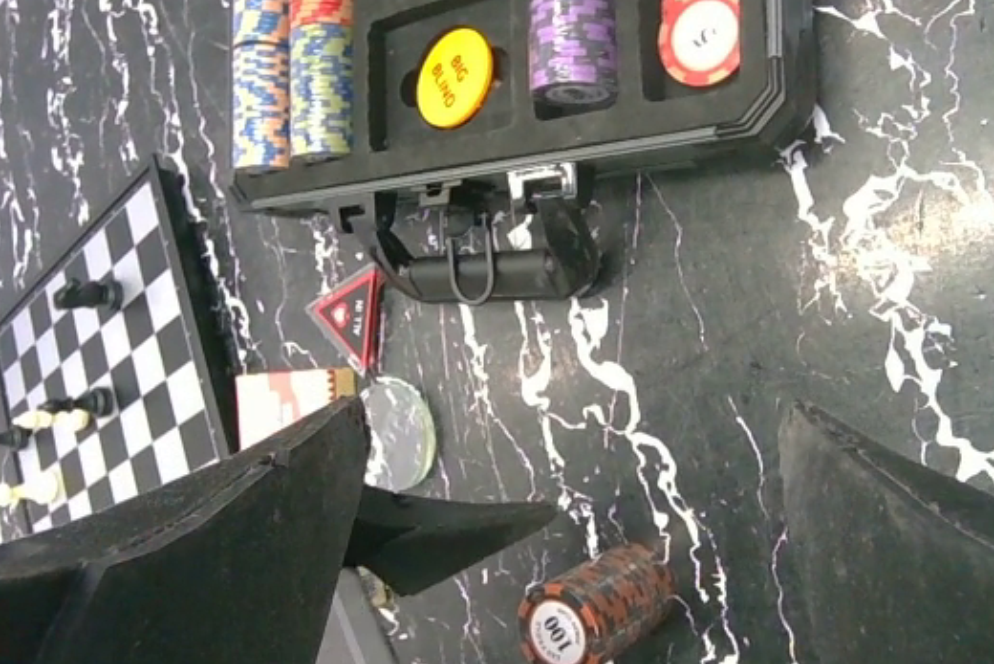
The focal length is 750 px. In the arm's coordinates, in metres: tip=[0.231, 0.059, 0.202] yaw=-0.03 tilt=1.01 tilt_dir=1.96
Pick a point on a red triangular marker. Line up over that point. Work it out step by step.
Red triangular marker: at (348, 312)
Going straight down, the gripper lands at: (823, 373)
Error right in the picture ≈ -0.277 m
Error up in the picture ≈ 0.028 m
Picture right, in the arm's axes = (cos(yaw), sin(yaw)) = (cos(-0.03), sin(-0.03)) = (1.000, -0.030)
Picture up, in the arm's axes = (-sin(yaw), cos(yaw)) = (0.030, 1.000)
Move = error right * picture right + error up * picture up = -0.277 * (1.000, -0.030) + 0.028 * (0.030, 1.000) = (-0.276, 0.036) m
Target = tip + move = (0.231, 0.059) + (-0.276, 0.036) = (-0.045, 0.095) m
Distance to move = sqrt((-0.276)^2 + 0.036^2) = 0.278 m
Already lined up (within 0.02 m)? 0.278 >= 0.02, so no
